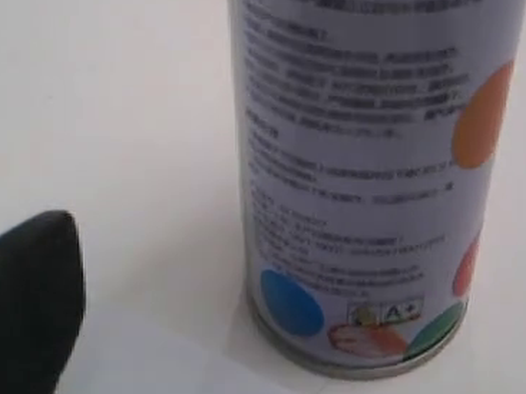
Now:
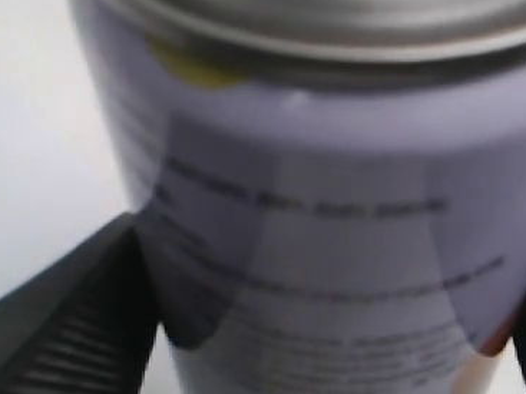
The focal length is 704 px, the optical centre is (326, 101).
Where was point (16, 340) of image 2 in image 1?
on the gripper
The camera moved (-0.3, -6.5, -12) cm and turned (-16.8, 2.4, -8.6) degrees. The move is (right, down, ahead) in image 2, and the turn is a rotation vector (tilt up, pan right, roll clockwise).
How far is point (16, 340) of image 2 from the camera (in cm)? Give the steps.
Match in image 1: it moves with the camera, so can't triangulate
Depth ~ 8.3 cm
